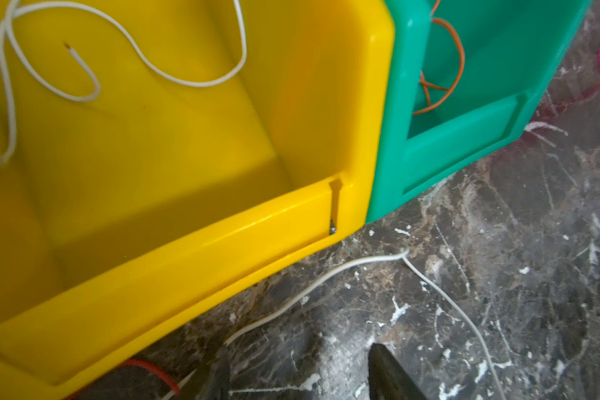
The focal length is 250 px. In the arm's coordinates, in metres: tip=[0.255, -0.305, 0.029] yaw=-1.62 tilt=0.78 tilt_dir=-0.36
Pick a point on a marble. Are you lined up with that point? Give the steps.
Marble: at (529, 233)
Going straight down, the gripper lands at: (287, 347)
Offset right in the image ≈ 0.177 m
Offset up in the image ≈ 0.059 m
Image right, in the arm's axes = (cos(yaw), sin(yaw)) = (cos(-1.62), sin(-1.62)) = (-0.049, -0.999)
Image up, in the arm's axes = (-sin(yaw), cos(yaw)) = (0.999, -0.049)
Move = offset right × image right + offset up × image up = 0.177 × (-0.049, -0.999) + 0.059 × (0.999, -0.049) = (0.050, -0.180) m
Target = tip + move = (0.255, -0.305) + (0.050, -0.180) = (0.305, -0.485) m
Distance to move = √(0.050² + (-0.180)²) = 0.187 m
Lined up (within 0.02 m)? 0.187 ≥ 0.02, so no
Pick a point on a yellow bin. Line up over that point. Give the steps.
Yellow bin: at (164, 191)
Going straight down, the gripper lands at: (287, 347)
Offset right in the image ≈ -0.057 m
Offset up in the image ≈ 0.063 m
Image right, in the arm's axes = (cos(yaw), sin(yaw)) = (cos(-1.62), sin(-1.62)) = (-0.049, -0.999)
Image up, in the arm's axes = (-sin(yaw), cos(yaw)) = (0.999, -0.049)
Move = offset right × image right + offset up × image up = -0.057 × (-0.049, -0.999) + 0.063 × (0.999, -0.049) = (0.066, 0.054) m
Target = tip + move = (0.255, -0.305) + (0.066, 0.054) = (0.321, -0.251) m
Distance to move = √(0.066² + 0.054²) = 0.085 m
Lined up before the move (within 0.02 m)? 0.085 ≥ 0.02, so no
